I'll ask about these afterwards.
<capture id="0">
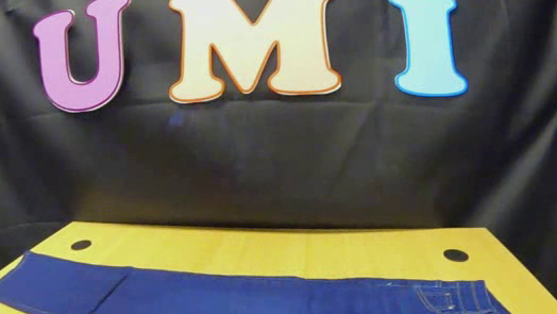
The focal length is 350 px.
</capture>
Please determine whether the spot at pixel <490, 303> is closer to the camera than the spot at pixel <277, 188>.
yes
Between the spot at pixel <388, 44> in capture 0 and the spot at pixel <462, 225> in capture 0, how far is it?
roughly 55.1cm
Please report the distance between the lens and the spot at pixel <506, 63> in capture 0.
roughly 69.1cm
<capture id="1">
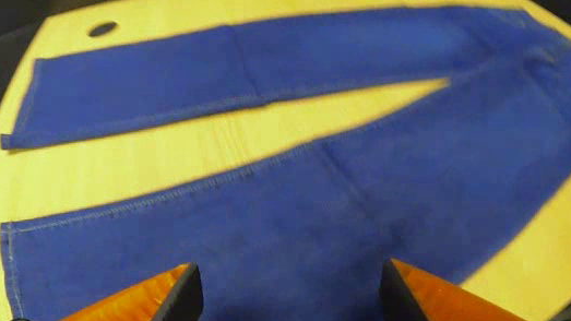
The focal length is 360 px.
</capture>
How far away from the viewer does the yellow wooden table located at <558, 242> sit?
roughly 21.8cm
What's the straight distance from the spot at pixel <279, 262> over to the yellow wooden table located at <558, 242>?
roughly 22.8cm
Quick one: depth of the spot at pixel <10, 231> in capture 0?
roughly 85.3cm
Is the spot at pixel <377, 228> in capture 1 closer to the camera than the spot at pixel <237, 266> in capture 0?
yes
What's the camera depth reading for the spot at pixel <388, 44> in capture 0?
roughly 71.1cm
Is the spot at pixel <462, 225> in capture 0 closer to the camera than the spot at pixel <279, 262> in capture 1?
no
